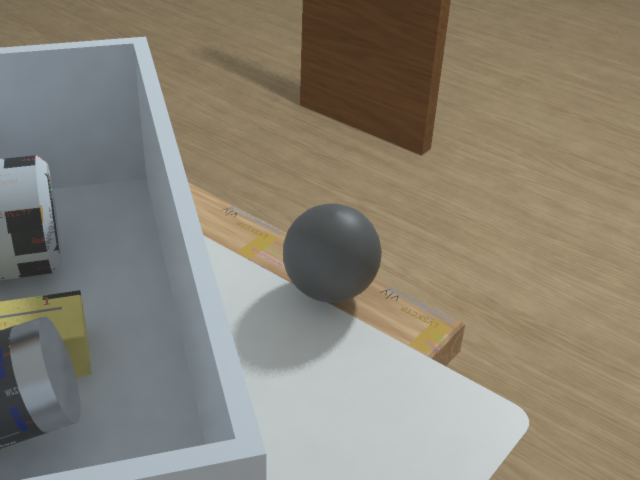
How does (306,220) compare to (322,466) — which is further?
(306,220)

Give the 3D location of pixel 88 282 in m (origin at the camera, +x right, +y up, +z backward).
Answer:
(-0.159, -0.029, -0.595)

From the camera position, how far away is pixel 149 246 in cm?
63.0

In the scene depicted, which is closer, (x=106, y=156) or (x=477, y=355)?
(x=106, y=156)

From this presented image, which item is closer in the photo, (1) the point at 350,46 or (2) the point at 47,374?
(2) the point at 47,374

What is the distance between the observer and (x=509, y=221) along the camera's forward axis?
197.3 centimetres

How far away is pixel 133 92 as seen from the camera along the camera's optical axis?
655 mm

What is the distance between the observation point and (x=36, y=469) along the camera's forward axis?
0.469m

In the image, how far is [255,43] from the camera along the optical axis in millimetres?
2692

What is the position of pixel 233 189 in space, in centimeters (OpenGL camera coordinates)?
(-20.3, 11.9, -203.5)

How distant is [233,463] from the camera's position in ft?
1.099

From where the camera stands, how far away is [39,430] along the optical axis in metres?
0.435

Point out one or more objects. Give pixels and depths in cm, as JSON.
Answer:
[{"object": "ball", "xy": [332, 253], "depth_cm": 54.9}]

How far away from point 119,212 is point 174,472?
365mm

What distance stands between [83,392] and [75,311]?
0.160ft

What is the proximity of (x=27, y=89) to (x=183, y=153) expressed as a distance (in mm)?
1533

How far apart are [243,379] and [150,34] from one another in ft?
8.207

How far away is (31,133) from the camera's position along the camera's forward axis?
0.652m
